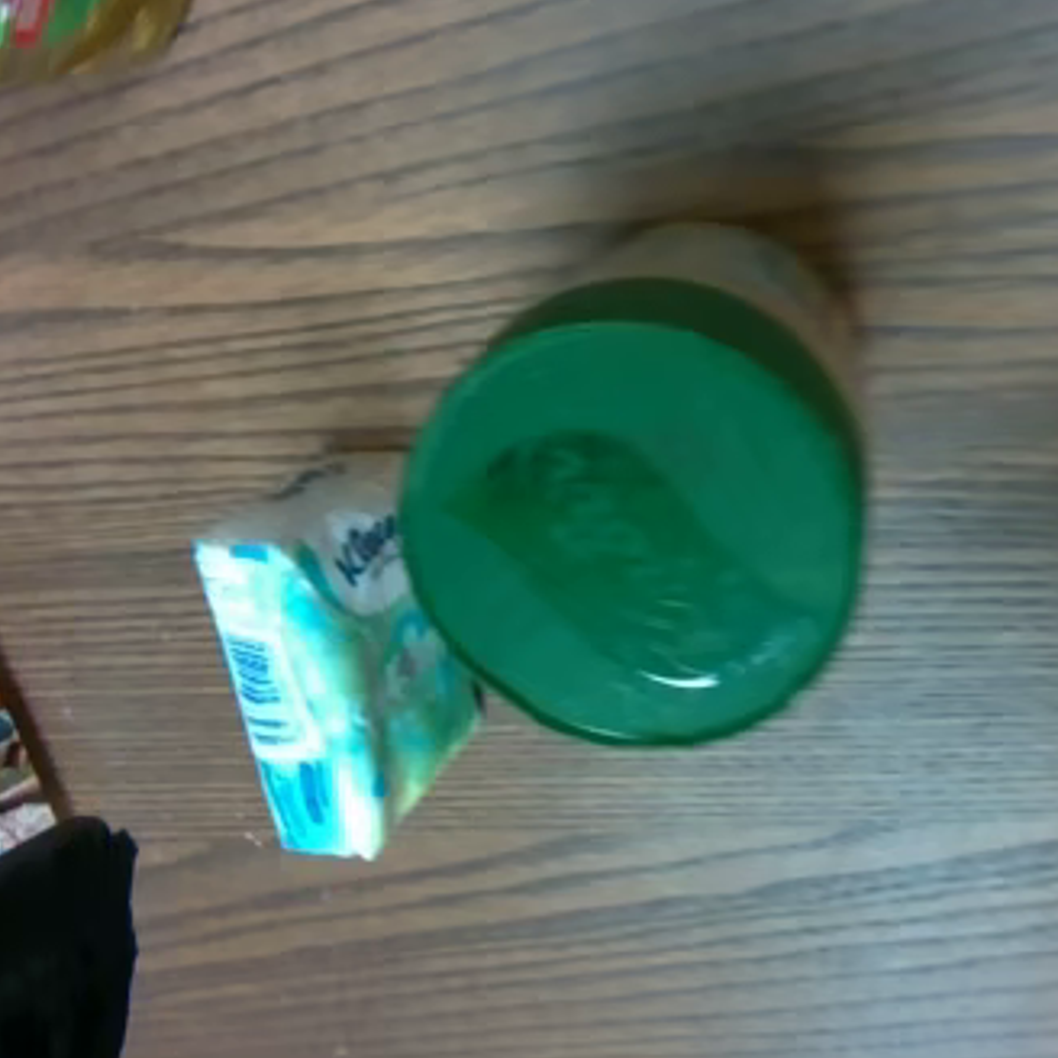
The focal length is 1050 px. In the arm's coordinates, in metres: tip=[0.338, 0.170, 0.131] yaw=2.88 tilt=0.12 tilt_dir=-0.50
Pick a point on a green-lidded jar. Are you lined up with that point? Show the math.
Green-lidded jar: at (633, 504)
Spot straight below the gripper: (731, 593)
Error right in the image ~ -0.014 m
Error up in the image ~ 0.013 m
Image right, in the arm's axes = (cos(yaw), sin(yaw)) = (cos(2.88), sin(2.88)) = (-0.966, 0.259)
Image up, in the arm's axes = (-sin(yaw), cos(yaw)) = (-0.259, -0.966)
Move = error right * image right + error up * image up = -0.014 * (-0.966, 0.259) + 0.013 * (-0.259, -0.966) = (0.010, -0.016) m
Target = tip + move = (0.338, 0.170) + (0.010, -0.016) = (0.348, 0.154) m
Distance to move = sqrt(0.010**2 + (-0.016)**2) = 0.019 m
Lined up (within 0.02 m)? 0.019 < 0.02, so yes
